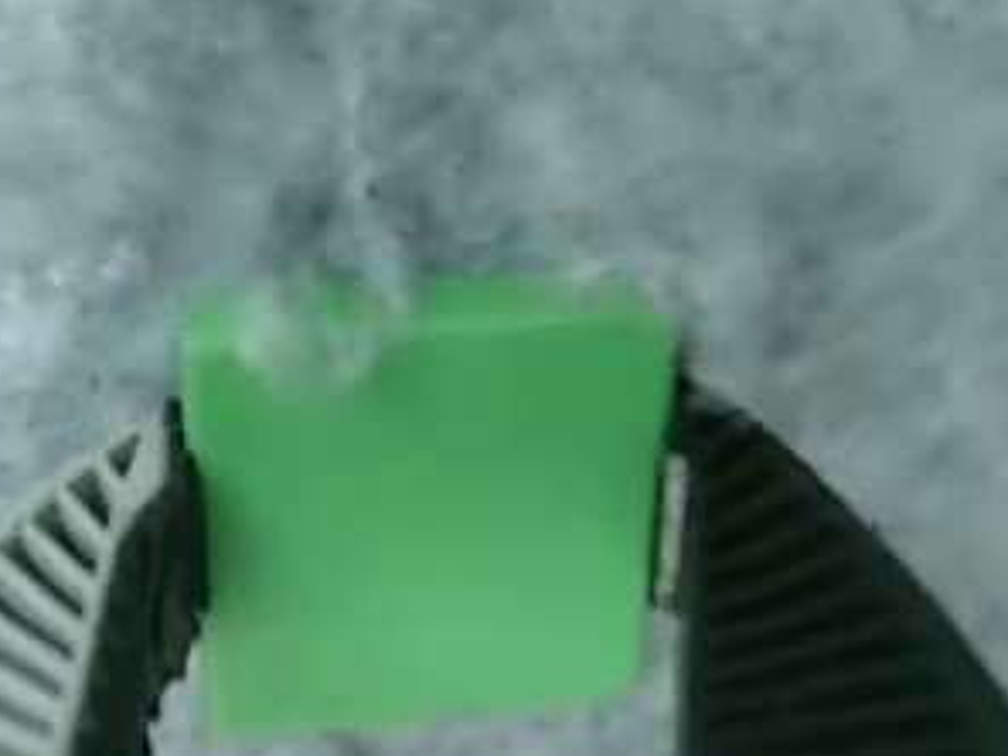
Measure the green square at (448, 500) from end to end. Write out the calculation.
Actual span ≈ 3.4 cm
Edge pixels: (210, 516), (658, 487)
Span in pixels = √((658 − 210)² + (516 − 487)²) = 449 px
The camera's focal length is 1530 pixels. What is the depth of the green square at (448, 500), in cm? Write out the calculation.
Distance from the camera = focal length × actual span / span in pixels = 1530 × 3.4 / 449 = 11.6 cm
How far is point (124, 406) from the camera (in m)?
0.118
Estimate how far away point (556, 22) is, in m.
0.106
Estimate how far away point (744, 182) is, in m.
0.112
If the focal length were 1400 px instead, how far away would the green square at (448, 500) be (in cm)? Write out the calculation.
Distance from the camera = focal length × actual span / span in pixels = 1400 × 3.4 / 449 = 10.6 cm
